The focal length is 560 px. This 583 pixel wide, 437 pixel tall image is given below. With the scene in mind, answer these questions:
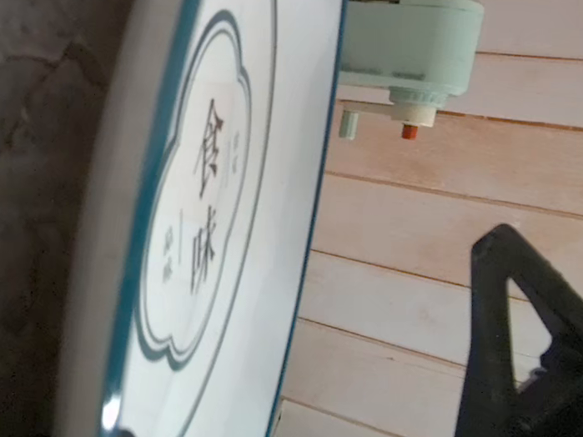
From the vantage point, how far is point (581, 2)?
556 millimetres

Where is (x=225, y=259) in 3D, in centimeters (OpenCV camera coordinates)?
(-2.0, 1.2, 17.3)

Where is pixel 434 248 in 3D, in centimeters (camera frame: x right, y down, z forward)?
(11.5, 2.2, 59.2)

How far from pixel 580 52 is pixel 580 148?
7.3 centimetres

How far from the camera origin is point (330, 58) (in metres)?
0.20

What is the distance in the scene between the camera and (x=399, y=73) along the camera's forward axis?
415 mm

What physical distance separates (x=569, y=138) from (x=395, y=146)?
12.5 cm

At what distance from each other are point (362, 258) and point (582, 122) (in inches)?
7.88

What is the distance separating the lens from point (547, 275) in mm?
228

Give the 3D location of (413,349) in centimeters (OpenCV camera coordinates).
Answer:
(9.8, 10.8, 60.7)

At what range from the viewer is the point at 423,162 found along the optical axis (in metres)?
0.58

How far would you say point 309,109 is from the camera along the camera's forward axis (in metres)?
0.20

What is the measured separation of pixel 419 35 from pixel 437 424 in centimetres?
35.1

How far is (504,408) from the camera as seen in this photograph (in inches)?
9.02

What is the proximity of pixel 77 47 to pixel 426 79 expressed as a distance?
0.36 m

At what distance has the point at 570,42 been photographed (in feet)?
1.84

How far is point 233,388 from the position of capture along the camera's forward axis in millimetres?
195

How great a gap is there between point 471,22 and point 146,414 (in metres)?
0.35
